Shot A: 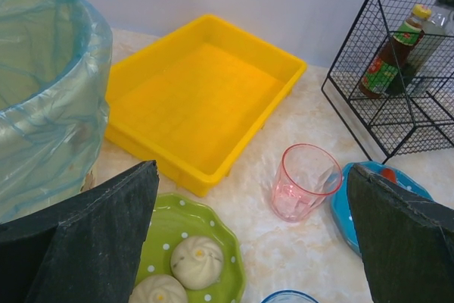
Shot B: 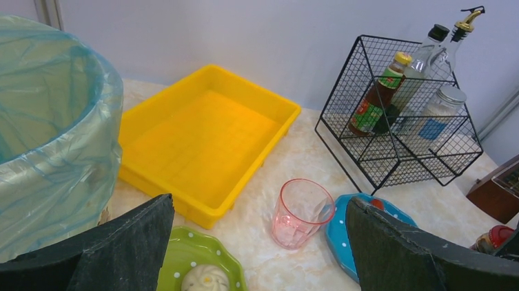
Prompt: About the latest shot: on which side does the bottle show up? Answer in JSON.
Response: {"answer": "right"}

